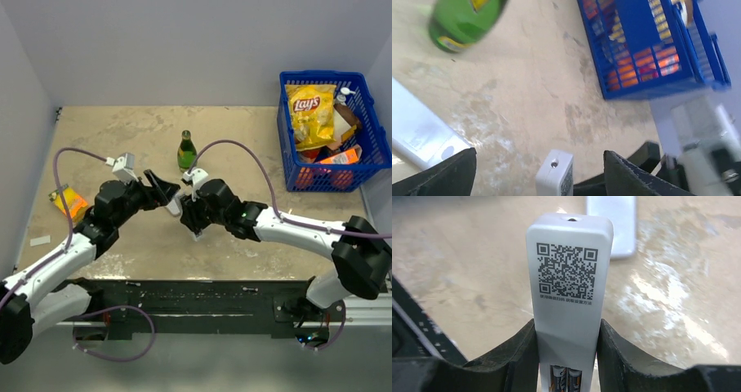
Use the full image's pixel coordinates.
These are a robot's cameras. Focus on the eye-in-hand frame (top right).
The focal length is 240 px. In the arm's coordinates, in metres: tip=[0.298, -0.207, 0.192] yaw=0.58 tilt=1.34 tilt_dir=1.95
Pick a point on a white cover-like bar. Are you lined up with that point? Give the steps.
White cover-like bar: pixel (405, 120)
Spot straight below the gripper: (436, 187)
Gap right in the picture ≈ -0.050 m
Gap up in the picture ≈ 0.061 m
Picture right, in the arm's axes = (cos(yaw), sin(yaw)) = (cos(0.58), sin(0.58)) = (0.836, 0.548)
Picture up, in the arm's axes = (-sin(yaw), cos(yaw)) = (-0.548, 0.836)
Move = gap right × picture right + gap up × picture up = -0.050 × (0.836, 0.548) + 0.061 × (-0.548, 0.836) = (-0.075, 0.024) m
New position = tip + move = (0.298, -0.207) + (-0.075, 0.024) = (0.223, -0.183) m
Length of the move = √((-0.075)² + 0.024²) = 0.079 m
Lined up (within 0.02 m)? 0.079 ≥ 0.02, so no
